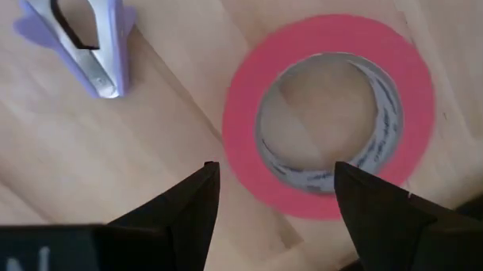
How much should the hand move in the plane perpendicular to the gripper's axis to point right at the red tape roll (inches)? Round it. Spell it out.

One inch right, two inches up.

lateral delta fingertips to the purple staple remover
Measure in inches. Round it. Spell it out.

Four inches left.

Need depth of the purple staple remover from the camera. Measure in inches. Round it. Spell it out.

Five inches.

